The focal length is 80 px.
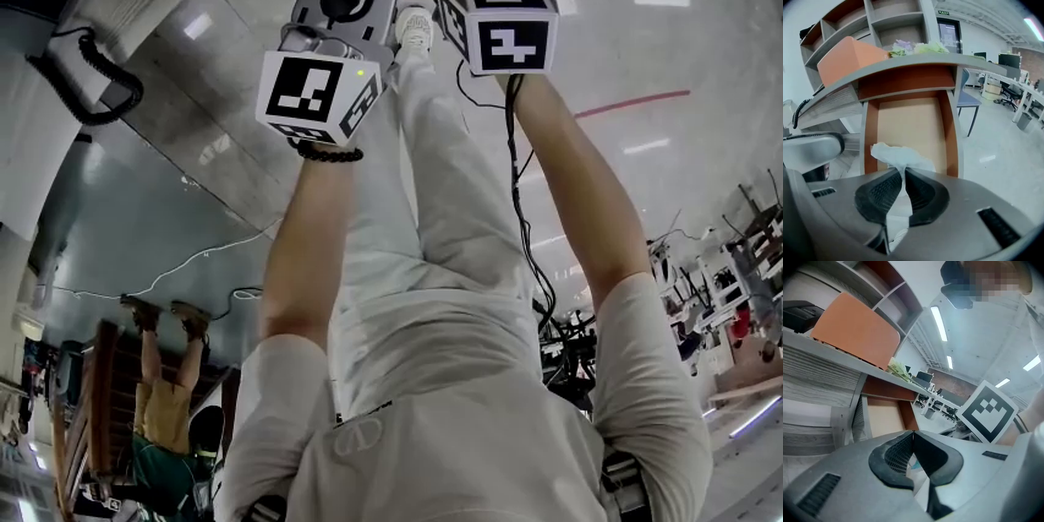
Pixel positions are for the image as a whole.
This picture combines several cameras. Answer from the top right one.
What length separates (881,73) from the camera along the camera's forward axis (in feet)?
0.412

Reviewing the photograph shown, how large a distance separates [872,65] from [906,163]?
0.140 m

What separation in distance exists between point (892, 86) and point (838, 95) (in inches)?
5.54

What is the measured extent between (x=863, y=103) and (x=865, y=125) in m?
0.060

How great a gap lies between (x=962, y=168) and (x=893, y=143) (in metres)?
0.160

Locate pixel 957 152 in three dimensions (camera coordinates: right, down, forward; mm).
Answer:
(82, 40, 130)

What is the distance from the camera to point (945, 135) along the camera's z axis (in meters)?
0.186

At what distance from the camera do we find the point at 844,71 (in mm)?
95

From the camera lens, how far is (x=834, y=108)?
0.145 metres

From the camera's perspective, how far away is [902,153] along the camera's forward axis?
0.100 meters

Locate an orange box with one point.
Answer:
[844,61]

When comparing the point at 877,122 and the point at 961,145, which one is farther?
the point at 877,122

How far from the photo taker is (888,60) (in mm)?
73

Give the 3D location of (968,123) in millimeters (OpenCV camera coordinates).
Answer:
(812, -103, 1015)

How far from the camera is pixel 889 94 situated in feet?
0.477

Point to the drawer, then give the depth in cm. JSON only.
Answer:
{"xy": [952, 137], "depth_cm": 15.0}

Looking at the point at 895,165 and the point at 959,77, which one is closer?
the point at 895,165

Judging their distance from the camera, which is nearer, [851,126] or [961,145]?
[961,145]

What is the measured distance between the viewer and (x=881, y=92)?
14.0cm
